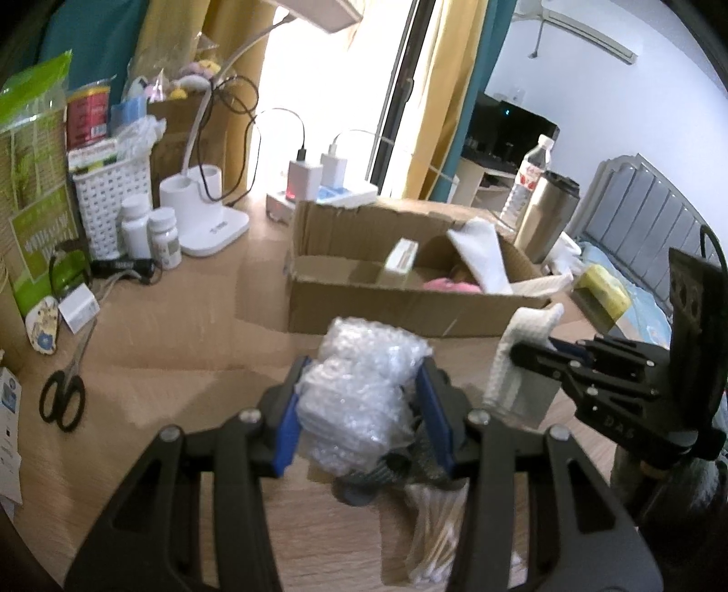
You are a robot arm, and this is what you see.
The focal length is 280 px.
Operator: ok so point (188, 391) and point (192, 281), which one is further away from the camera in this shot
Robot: point (192, 281)
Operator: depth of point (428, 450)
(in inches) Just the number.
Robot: 5.9
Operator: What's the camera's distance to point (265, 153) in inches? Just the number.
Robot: 48.8
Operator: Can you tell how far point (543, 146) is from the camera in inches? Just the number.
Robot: 16.2
